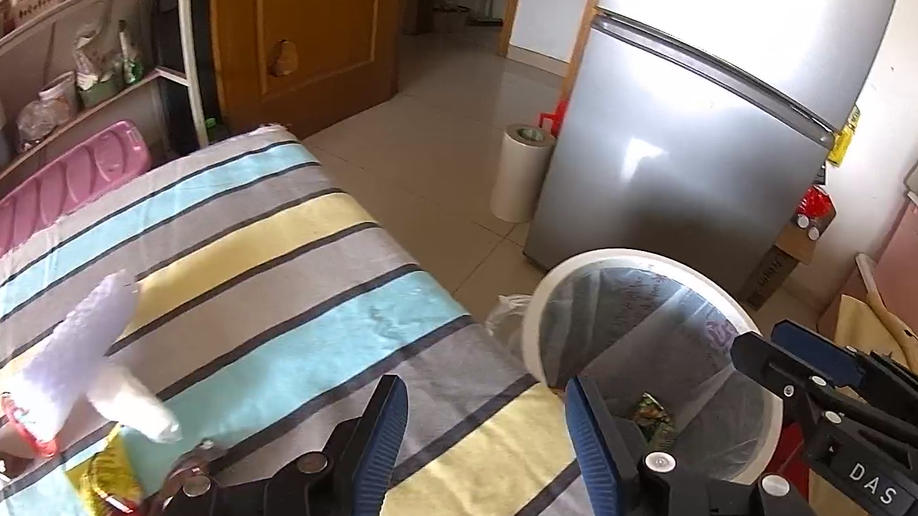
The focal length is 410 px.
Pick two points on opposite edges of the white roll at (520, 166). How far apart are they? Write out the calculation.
Actual size: about 27.1 cm
Opposite edges: (505, 220), (532, 125)
Size in the image = sqrt((532 - 505)^2 + (220 - 125)^2) = 99 px
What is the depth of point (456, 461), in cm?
17.5
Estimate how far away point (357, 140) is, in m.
1.31
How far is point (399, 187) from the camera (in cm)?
116.0
